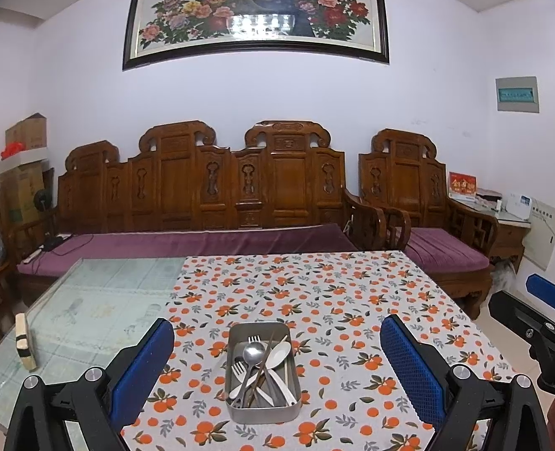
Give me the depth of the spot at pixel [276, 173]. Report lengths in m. 1.55
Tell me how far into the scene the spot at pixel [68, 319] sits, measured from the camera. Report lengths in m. 0.52
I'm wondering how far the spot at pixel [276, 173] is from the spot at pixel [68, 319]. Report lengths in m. 1.32
